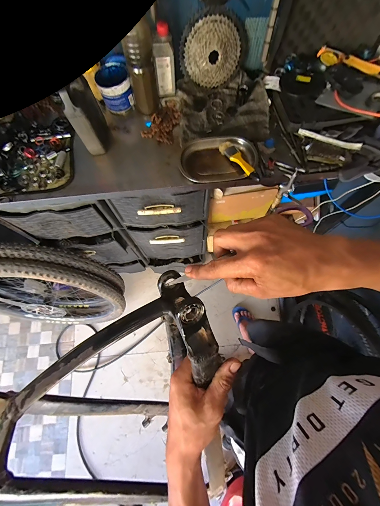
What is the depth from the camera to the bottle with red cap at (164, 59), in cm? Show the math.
Edges: (158, 20), (169, 96)
Physical size across the view: about 22.8 cm
Size in pixels = sqrt((169 - 158)^2 + (96 - 20)^2) = 77 px
Focal length: about 230 px
Depth = focal length * physical size / size in pixels = 230 * 22.8 / 77 = 68.1 cm
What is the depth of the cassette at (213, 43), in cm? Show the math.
Edges: (212, 6), (212, 90)
Physical size across the view: about 24.9 cm
Size in pixels = 90 - 6 = 84 px
Depth = focal length * physical size / size in pixels = 230 * 24.9 / 84 = 68.2 cm
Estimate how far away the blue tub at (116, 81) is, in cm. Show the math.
Edges: (107, 61), (120, 114)
Physical size across the view: about 17.1 cm
Size in pixels = sqrt((120 - 107)^2 + (114 - 61)^2) = 55 px
Depth = focal length * physical size / size in pixels = 230 * 17.1 / 55 = 71.5 cm
